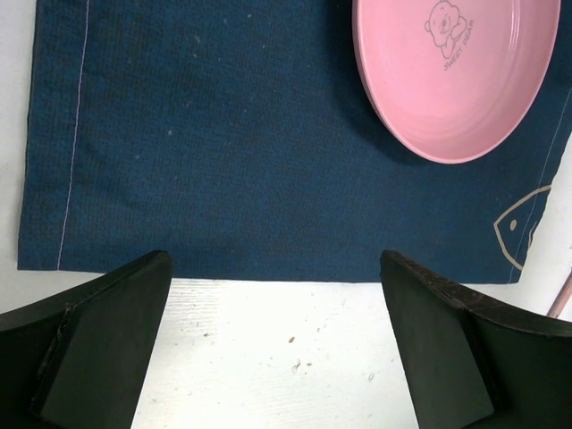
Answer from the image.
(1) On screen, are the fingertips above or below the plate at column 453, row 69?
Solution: Below
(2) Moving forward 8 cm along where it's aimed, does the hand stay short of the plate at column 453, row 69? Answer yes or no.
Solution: Yes
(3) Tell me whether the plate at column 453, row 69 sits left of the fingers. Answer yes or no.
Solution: No
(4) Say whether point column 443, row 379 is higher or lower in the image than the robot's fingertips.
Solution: Lower
